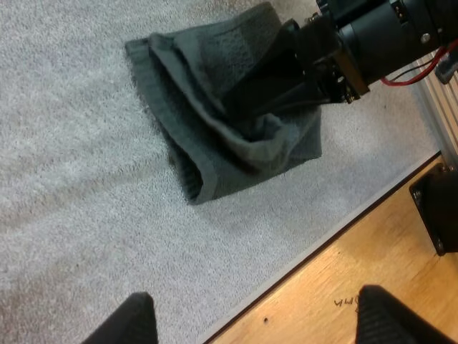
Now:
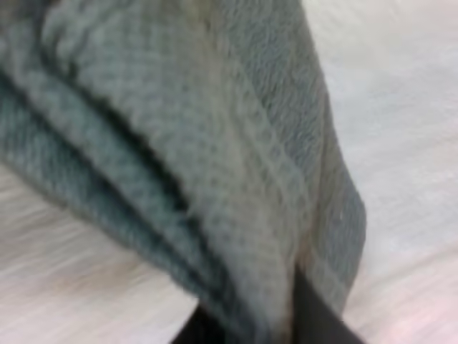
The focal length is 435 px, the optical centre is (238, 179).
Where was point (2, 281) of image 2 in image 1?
out of view
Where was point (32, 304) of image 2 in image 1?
out of view
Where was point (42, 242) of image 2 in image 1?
out of view
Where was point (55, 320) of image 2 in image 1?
out of view
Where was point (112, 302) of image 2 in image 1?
out of view
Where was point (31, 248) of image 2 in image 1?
out of view
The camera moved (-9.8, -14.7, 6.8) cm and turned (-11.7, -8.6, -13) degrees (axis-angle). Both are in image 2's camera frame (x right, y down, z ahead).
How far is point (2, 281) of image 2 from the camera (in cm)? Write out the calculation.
Same point in image 1: out of view, so can't triangulate
Estimated depth ≈ 17.4 cm
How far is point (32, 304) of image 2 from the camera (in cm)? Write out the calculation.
Same point in image 1: out of view, so can't triangulate
Estimated depth ≈ 18.0 cm
